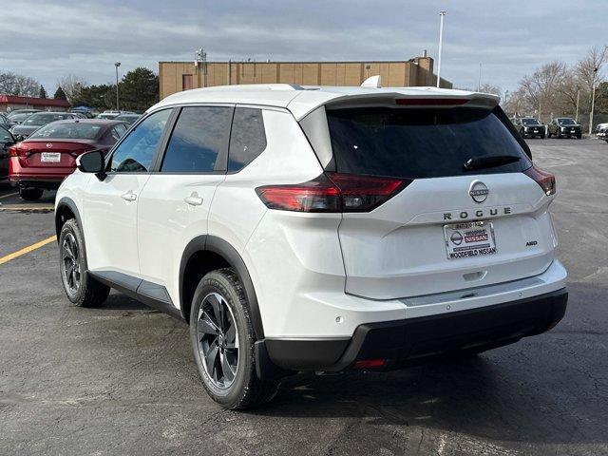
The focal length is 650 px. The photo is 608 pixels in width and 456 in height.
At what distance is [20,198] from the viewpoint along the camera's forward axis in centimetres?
1309

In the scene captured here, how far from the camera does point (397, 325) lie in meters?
3.12

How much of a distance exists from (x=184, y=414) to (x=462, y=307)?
5.58 feet

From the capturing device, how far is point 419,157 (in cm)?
337

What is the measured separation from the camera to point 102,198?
5.07 meters

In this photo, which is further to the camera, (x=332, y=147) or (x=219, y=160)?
(x=219, y=160)

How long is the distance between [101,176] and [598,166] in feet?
68.0

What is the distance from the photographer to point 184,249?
3957 mm

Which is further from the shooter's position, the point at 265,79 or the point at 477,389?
the point at 265,79

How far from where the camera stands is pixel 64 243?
5957mm

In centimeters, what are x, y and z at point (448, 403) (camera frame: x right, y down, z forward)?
(88, 106, 395)

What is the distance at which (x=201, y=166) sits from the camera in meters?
4.02

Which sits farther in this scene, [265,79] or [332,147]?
[265,79]

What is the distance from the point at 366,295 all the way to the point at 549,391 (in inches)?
68.5

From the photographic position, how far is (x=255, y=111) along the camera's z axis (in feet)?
12.2

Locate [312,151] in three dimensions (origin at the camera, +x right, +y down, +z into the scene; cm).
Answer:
(4, -38, 324)

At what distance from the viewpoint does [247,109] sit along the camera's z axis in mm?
3805

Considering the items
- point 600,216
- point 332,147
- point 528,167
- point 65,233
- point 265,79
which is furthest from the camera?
point 265,79

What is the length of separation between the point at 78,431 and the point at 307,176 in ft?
6.17

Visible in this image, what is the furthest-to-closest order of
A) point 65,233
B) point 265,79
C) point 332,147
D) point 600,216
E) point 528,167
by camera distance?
point 265,79 > point 600,216 > point 65,233 > point 528,167 > point 332,147

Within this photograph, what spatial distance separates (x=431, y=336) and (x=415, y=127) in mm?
1109

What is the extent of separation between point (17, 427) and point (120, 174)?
202 centimetres

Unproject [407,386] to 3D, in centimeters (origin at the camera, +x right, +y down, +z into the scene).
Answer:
(67, 102, 420)
